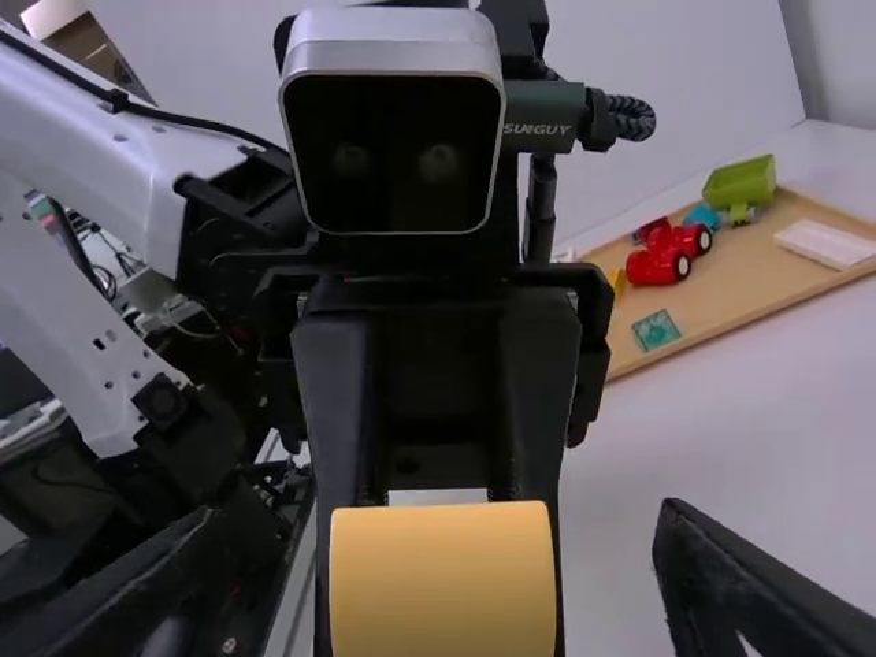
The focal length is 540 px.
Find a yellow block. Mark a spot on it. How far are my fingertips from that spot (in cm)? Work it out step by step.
Where the fingertips would meet: pixel (443, 531), depth ≈ 9.5 cm
Yellow block: pixel (427, 581), depth ≈ 7.1 cm
Ahead = object depth - fingertip depth = 7.1 - 9.5 = -2.4 cm
Right of the fingertips ≈ -0.2 cm
Down from the fingertips ≈ -0.2 cm
Total distance = sqrt(ahead^2 + right^2 + down^2) = sqrt((-2.4)^2 + (-0.2)^2 + (-0.2)^2) = 2.4 cm
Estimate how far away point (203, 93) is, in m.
0.697
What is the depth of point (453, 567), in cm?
7.2
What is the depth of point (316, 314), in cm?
13.0
